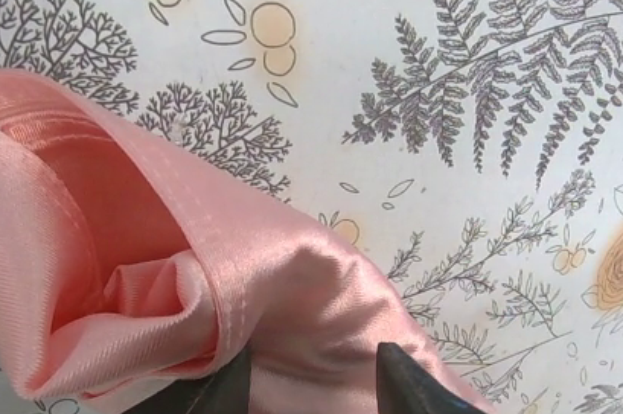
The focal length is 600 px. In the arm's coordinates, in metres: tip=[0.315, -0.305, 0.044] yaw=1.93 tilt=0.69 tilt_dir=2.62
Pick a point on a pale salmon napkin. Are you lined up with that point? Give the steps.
Pale salmon napkin: at (119, 261)
Where the gripper would land, going straight down: (308, 352)
Error right in the picture ~ -0.039 m
Error up in the picture ~ 0.030 m
Picture right, in the arm's axes = (cos(yaw), sin(yaw)) = (cos(1.93), sin(1.93)) = (-0.352, 0.936)
Picture up, in the arm's axes = (-sin(yaw), cos(yaw)) = (-0.936, -0.352)
Move = error right * picture right + error up * picture up = -0.039 * (-0.352, 0.936) + 0.030 * (-0.936, -0.352) = (-0.014, -0.047) m
Goal = tip + move = (0.315, -0.305) + (-0.014, -0.047) = (0.301, -0.352) m
Length of the move = sqrt((-0.014)**2 + (-0.047)**2) = 0.049 m
Lined up (within 0.02 m)? 0.049 >= 0.02, so no
